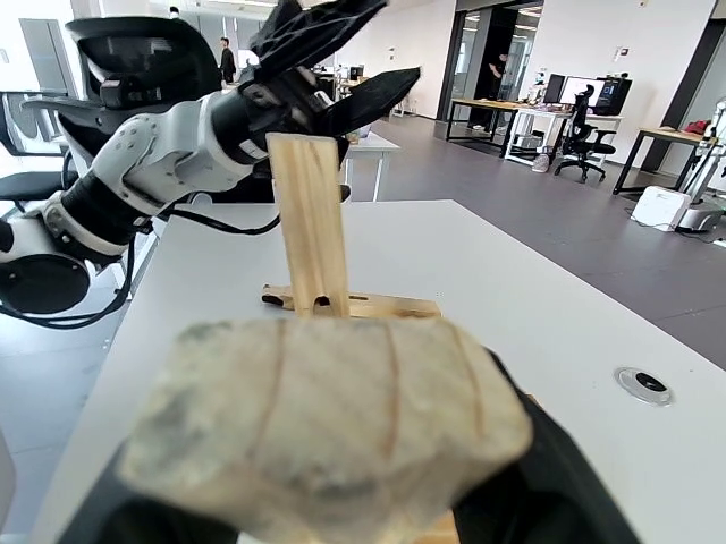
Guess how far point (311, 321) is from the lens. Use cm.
7.6

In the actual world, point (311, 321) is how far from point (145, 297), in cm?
45.4

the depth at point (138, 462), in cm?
5.7

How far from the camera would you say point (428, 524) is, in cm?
6.8

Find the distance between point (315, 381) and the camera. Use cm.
6.5

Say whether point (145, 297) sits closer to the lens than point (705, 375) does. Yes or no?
No

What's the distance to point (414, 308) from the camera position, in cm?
41.0

